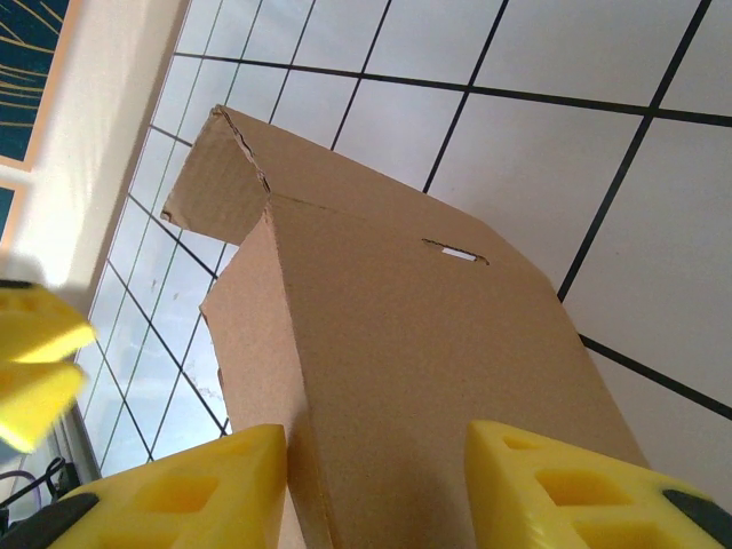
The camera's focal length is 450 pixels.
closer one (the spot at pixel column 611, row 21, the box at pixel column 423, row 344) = the box at pixel column 423, row 344
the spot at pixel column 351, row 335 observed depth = 102 millimeters
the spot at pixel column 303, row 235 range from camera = 110 millimeters
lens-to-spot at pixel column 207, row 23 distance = 536 millimeters
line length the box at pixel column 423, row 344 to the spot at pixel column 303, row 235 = 42 millimeters
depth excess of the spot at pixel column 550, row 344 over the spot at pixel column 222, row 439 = 87 millimeters
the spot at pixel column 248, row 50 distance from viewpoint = 453 millimeters
